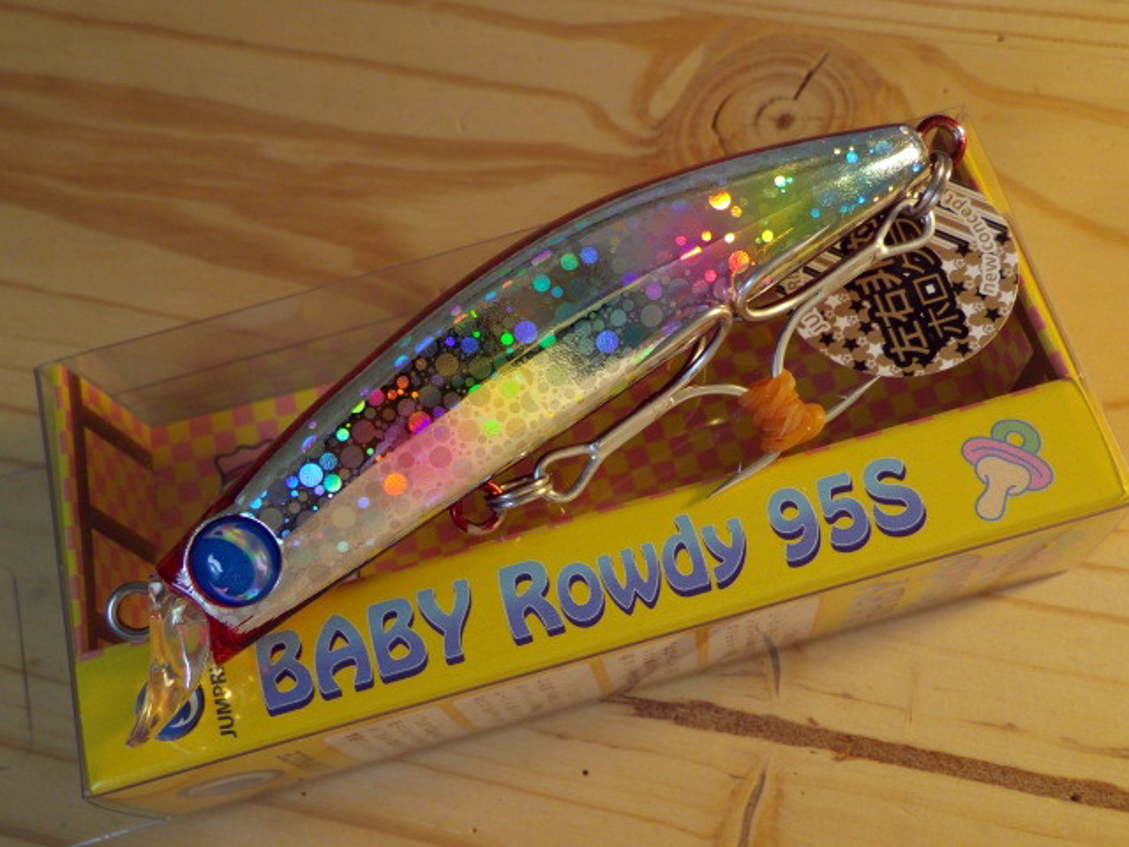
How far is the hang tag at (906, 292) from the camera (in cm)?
13.6
